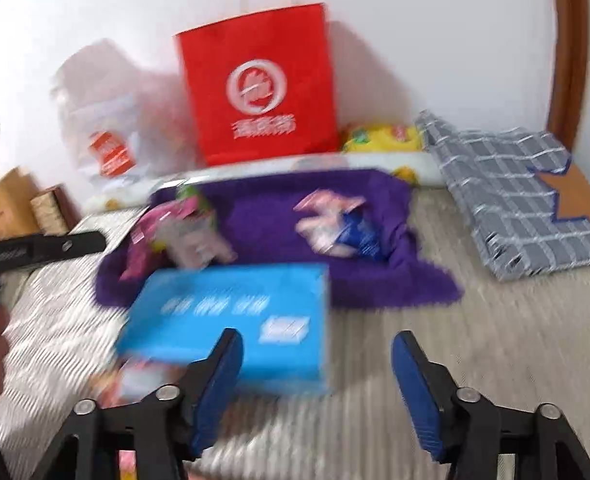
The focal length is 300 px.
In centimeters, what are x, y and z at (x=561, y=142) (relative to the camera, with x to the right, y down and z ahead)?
(53.2, -21.4, 40.0)

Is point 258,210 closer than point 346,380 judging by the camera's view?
No

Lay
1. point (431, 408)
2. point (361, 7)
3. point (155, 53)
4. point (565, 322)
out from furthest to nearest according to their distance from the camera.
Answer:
point (155, 53), point (361, 7), point (565, 322), point (431, 408)

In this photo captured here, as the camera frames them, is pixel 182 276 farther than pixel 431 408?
Yes

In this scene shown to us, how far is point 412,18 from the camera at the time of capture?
373mm

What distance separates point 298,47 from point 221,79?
12.5 centimetres

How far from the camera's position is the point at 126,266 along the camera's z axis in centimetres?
31.8

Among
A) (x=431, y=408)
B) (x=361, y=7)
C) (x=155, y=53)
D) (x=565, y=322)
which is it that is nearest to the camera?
(x=431, y=408)

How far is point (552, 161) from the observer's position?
13.08 inches

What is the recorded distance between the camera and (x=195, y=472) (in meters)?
0.154

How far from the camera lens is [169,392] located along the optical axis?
7.2 cm

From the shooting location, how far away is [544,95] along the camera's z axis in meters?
0.388

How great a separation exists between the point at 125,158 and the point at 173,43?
23.5 cm

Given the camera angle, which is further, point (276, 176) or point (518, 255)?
point (276, 176)

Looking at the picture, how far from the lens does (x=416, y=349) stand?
9.2cm

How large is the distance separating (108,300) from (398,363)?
31.3 cm

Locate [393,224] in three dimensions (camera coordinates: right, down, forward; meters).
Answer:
(0.094, -0.015, 0.274)

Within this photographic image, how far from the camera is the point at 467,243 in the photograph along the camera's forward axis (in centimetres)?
30.0

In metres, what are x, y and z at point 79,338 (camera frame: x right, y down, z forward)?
(-0.250, 0.106, 0.263)

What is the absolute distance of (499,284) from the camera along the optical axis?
24.5 cm

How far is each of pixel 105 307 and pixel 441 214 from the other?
427 millimetres

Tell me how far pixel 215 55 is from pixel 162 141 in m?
0.171

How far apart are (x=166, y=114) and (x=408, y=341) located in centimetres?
51.9
